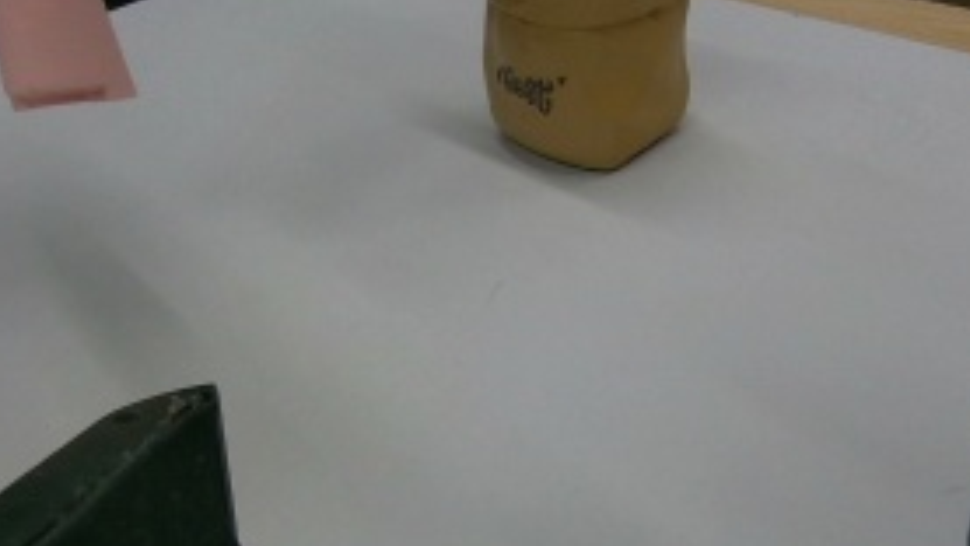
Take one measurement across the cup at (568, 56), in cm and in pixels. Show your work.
Physical size: about 7.7 cm
Opposite edges: (485, 56), (684, 56)
Size in the image = 684 - 485 = 199 px
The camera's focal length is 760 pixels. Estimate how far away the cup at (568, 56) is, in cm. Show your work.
Distance from the camera = focal length * physical size / size in the image = 760 * 7.7 / 199 = 29.4 cm
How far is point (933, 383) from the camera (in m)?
0.207
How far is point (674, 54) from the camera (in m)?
0.286
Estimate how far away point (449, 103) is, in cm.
36.4
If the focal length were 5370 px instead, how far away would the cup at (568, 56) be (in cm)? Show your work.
Distance from the camera = focal length * physical size / size in the image = 5370 * 7.7 / 199 = 207.8 cm
